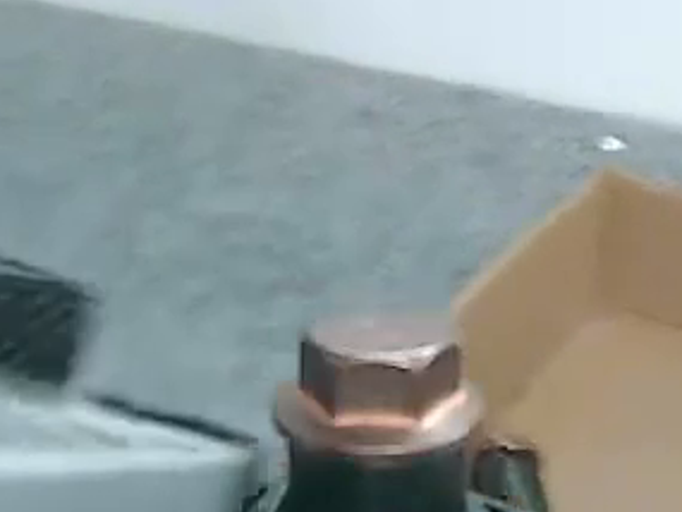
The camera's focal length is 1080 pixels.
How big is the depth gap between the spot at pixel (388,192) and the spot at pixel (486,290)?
0.143 metres
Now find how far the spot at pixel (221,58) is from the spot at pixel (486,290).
0.300 metres
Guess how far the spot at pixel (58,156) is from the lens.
0.464 metres
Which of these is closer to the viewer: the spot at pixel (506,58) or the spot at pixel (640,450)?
The spot at pixel (640,450)
